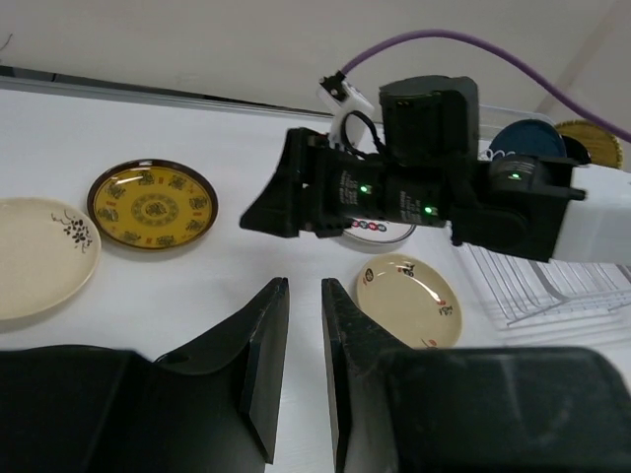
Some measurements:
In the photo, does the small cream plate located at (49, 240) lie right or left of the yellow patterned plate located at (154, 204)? Left
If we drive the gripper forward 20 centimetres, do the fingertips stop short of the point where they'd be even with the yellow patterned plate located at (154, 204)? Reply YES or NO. YES
